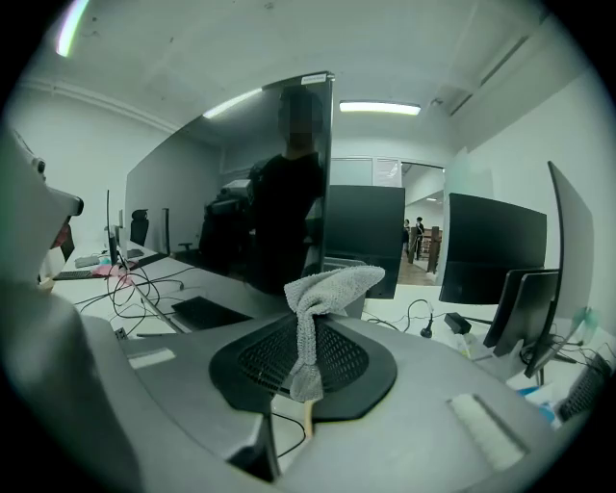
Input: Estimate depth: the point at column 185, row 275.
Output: roughly 0.66 metres
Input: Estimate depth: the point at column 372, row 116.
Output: roughly 2.16 metres
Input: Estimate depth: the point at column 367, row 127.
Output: roughly 2.23 metres
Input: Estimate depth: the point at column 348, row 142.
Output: roughly 2.36 metres
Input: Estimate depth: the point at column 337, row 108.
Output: roughly 2.31 metres
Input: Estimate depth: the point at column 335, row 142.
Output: roughly 2.43 metres
